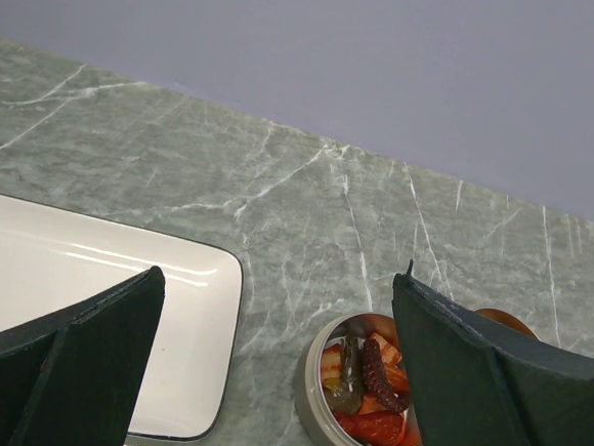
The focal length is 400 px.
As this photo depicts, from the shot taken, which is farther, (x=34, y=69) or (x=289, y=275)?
(x=34, y=69)

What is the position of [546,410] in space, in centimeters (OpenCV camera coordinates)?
(3.7, 2.8, 5.9)

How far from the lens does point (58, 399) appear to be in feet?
0.271

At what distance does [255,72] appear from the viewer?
0.471m

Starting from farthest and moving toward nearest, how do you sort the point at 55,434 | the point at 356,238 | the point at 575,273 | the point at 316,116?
1. the point at 575,273
2. the point at 316,116
3. the point at 356,238
4. the point at 55,434

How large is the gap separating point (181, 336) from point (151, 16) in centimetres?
33.7

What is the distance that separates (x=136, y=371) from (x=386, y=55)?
426mm

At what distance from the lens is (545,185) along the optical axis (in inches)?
23.10

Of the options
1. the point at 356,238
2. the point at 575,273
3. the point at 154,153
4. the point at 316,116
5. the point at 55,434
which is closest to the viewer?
the point at 55,434

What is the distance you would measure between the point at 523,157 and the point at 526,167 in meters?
0.023

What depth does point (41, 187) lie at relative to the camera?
360mm

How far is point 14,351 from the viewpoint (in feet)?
0.237

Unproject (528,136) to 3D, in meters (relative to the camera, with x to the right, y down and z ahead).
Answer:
(0.301, -0.111, 0.521)

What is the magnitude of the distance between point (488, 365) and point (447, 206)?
48.9 cm

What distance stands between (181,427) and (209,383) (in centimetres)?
3.4

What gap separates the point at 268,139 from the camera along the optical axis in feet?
1.617

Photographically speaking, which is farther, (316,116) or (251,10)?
(316,116)

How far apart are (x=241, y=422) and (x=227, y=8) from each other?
1.293 feet

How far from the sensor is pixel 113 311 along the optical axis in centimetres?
10.7

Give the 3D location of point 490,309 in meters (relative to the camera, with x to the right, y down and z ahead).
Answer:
(0.186, 0.083, 0.384)

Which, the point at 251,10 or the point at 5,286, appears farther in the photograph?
the point at 251,10

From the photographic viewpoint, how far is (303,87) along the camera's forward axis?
483 millimetres

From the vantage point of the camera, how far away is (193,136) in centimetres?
45.5
